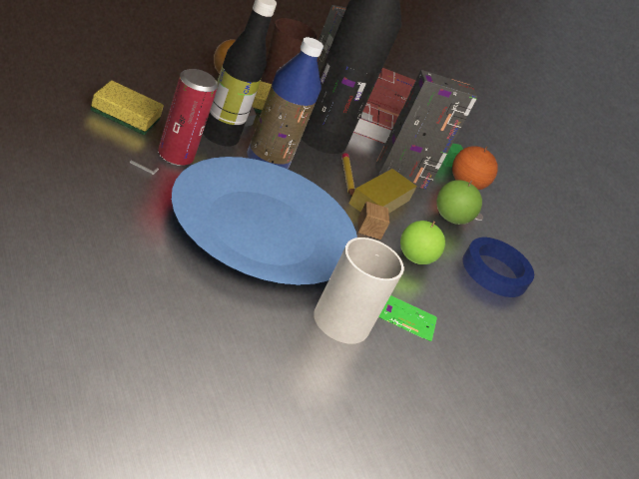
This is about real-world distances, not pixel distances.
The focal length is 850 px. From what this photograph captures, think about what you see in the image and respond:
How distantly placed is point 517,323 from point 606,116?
0.942 meters

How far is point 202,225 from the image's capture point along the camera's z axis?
1.116 m

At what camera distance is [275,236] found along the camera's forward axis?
3.813 feet

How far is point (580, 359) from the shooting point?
1.201 m

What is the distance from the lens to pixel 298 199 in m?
1.241

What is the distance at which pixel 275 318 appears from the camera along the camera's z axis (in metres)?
1.041

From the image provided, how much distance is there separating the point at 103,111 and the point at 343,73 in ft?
1.201

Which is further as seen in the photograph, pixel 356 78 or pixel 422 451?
pixel 356 78

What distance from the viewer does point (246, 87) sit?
1238 mm

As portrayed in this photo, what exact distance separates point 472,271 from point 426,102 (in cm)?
27.1

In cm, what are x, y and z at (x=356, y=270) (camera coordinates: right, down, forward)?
(4.4, 3.7, 99.1)

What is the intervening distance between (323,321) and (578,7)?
1.918 m

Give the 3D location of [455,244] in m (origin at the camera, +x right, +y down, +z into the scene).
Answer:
(0.211, 0.009, 1.316)

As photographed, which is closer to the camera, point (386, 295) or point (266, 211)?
point (386, 295)

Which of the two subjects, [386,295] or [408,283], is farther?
[408,283]

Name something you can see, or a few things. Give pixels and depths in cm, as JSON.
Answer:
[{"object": "bottle", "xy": [240, 78], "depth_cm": 122.7}, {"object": "sponge", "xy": [127, 107], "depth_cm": 123.1}]

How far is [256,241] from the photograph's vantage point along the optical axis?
1.137 meters

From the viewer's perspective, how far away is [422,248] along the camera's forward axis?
120.1 cm
